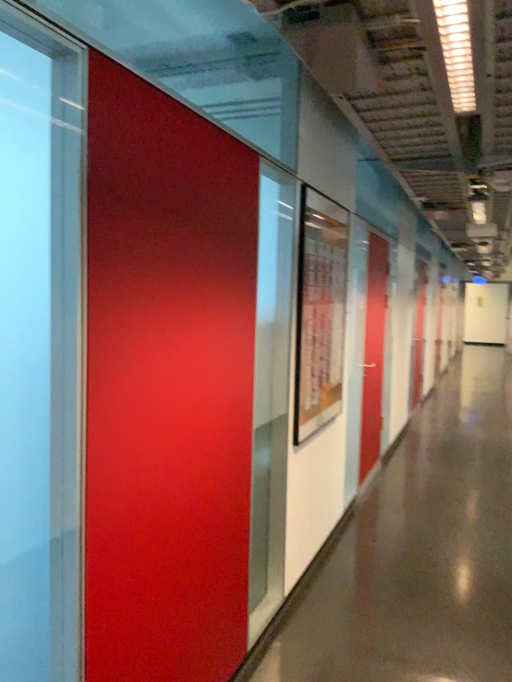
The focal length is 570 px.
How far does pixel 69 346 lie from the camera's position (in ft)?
4.40

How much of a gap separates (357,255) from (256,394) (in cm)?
197

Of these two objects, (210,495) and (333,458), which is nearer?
(210,495)

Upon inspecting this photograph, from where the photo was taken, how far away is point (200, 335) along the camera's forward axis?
75.3 inches

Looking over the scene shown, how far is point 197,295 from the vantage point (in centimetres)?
188

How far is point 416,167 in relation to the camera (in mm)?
3268

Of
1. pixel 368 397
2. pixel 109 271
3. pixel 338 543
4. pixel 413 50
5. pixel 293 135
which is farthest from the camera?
pixel 368 397

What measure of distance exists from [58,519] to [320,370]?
1958mm

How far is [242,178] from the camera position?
2182mm

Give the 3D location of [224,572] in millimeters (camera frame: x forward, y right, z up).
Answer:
(2219, -120, -932)

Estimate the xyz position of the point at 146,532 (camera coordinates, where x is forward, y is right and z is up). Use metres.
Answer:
(1.66, -0.32, -0.58)

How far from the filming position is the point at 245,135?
242 centimetres

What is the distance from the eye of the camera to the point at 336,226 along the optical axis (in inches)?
136

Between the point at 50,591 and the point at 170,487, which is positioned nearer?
the point at 50,591

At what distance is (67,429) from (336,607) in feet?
6.89

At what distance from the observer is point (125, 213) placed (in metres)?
1.48

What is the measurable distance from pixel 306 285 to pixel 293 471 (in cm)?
97

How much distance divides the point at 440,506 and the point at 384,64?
3409 mm

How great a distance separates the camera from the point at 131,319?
1529 mm

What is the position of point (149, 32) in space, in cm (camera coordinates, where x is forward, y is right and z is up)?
(320, -59, 169)

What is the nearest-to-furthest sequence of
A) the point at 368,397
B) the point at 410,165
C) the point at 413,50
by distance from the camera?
the point at 413,50 → the point at 410,165 → the point at 368,397

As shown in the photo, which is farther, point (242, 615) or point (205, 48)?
point (205, 48)

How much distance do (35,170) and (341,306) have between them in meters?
2.86
